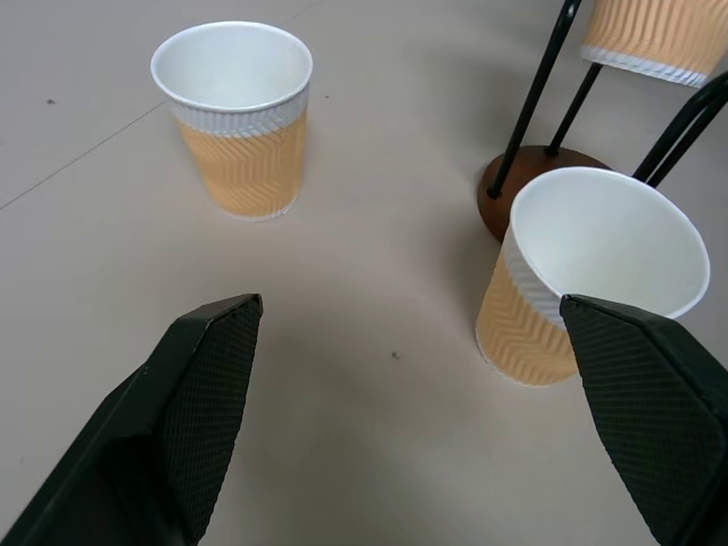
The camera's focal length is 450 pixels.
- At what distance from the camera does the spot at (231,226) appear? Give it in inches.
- Maybe 10.5 inches.
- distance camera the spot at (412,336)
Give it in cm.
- The spot at (412,336) sits about 23.4 centimeters away.
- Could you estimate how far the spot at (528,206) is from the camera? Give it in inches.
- 7.3 inches.
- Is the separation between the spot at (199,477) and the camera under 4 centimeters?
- nope
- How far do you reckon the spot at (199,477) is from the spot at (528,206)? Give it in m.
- My estimate is 0.160 meters.
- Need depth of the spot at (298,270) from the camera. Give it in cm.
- 25.2 centimeters or so.
